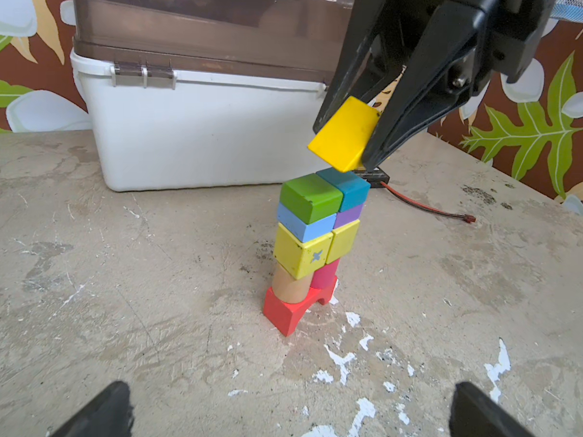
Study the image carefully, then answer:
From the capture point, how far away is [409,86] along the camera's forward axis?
163 mm

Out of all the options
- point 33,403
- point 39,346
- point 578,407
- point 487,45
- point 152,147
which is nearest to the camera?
point 487,45

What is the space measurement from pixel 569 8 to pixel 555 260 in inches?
15.84

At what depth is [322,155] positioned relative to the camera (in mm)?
184

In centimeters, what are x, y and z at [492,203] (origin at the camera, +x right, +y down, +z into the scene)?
(33.1, -2.3, 53.6)

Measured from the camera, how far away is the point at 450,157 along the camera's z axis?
671mm

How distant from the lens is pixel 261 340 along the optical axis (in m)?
0.258

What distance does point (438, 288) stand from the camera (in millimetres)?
346

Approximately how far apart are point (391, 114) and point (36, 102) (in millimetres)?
518

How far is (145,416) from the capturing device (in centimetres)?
20.2

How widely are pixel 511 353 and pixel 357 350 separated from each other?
14.8 cm

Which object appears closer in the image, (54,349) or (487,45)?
(487,45)

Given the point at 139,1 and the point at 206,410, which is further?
the point at 139,1

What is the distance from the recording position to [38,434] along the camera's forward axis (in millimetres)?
184

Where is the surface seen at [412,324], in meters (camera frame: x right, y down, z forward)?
(0.112, 0.092, 0.302)

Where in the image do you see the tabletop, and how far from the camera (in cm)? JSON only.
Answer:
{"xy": [30, 258], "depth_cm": 27.8}

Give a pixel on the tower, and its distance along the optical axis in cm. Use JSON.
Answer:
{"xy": [311, 242], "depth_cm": 22.0}

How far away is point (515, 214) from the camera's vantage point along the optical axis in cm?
52.4

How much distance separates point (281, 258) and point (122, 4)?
247 millimetres
